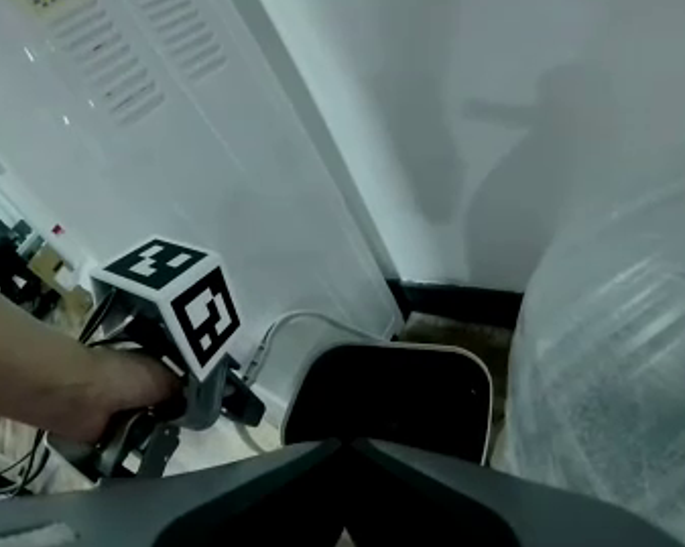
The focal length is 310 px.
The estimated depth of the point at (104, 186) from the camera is 21.6 centimetres.
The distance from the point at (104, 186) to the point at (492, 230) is 41.4 centimetres.
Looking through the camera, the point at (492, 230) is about 36.4 centimetres away.
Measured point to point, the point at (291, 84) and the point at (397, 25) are 13.7 centimetres apart.
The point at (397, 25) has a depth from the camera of 24.0 centimetres.
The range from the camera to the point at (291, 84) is 32.4 centimetres.
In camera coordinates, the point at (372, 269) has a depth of 47.4 centimetres.
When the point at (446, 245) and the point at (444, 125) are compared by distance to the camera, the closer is the point at (444, 125).
